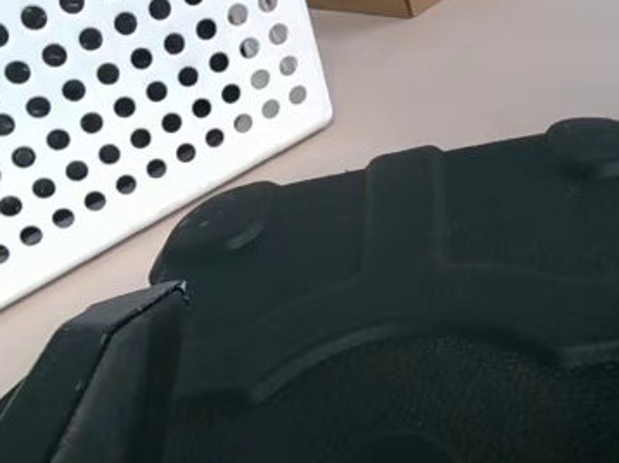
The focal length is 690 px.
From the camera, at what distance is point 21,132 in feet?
0.908

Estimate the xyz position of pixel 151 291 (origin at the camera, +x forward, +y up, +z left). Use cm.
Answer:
(9.7, -0.8, 2.2)

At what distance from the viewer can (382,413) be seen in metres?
0.101

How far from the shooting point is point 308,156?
1.096ft

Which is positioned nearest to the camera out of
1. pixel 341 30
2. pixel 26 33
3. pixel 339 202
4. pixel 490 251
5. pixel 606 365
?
pixel 606 365

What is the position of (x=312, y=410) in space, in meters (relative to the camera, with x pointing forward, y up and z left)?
(0.105, -0.028, 0.000)

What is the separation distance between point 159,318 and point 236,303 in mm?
47

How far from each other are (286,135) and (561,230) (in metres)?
0.218

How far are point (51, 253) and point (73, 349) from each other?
0.782ft

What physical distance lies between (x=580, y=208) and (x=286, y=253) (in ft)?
0.203

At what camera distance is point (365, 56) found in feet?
1.332

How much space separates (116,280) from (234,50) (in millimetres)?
111

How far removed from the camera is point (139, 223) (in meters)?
0.312

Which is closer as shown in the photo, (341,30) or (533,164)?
(533,164)

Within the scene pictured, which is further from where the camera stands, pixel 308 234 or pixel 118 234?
pixel 118 234

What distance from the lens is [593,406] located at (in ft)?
0.304

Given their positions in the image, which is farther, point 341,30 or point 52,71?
point 341,30

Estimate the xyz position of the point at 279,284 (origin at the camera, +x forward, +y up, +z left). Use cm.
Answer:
(14.0, -1.1, 0.6)

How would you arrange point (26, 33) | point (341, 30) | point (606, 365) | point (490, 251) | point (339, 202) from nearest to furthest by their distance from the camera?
1. point (606, 365)
2. point (490, 251)
3. point (339, 202)
4. point (26, 33)
5. point (341, 30)

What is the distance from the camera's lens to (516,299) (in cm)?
11.3

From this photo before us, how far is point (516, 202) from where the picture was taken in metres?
0.141

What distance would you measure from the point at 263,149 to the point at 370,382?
23.4 cm

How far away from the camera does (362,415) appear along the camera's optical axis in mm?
102
